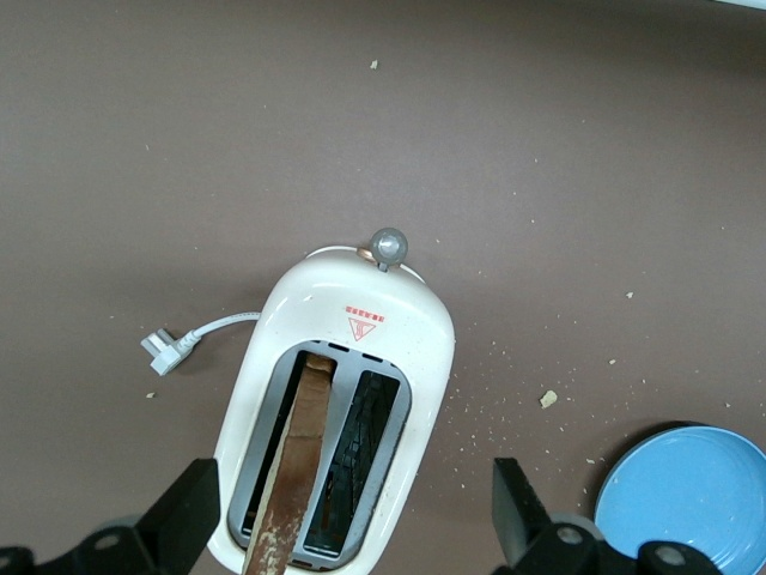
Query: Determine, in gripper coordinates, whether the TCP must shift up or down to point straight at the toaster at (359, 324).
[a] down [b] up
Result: b
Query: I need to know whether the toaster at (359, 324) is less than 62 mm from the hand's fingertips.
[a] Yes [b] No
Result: b
